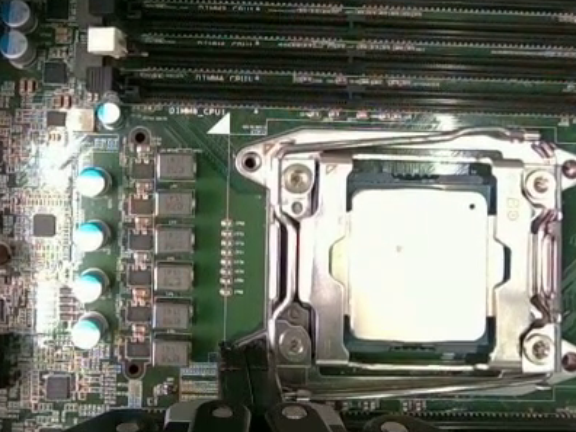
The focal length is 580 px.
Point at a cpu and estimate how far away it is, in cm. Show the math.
Position in the image: (416, 262)
Edges: (410, 188), (410, 341)
Size in pixels = 341 - 188 = 153 px
Real size ≈ 4.3 cm
Depth = focal length * real size / size in pixels = 580 * 4.3 / 153 = 16.3 cm
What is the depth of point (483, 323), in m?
0.162
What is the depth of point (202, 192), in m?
0.169
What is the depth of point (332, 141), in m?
0.167
